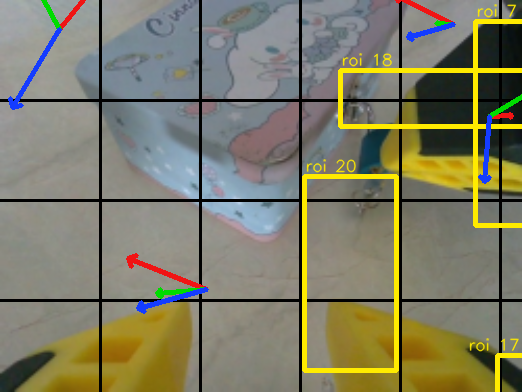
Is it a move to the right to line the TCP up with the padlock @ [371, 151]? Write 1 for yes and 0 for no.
1
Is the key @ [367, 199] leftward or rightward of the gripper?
Right
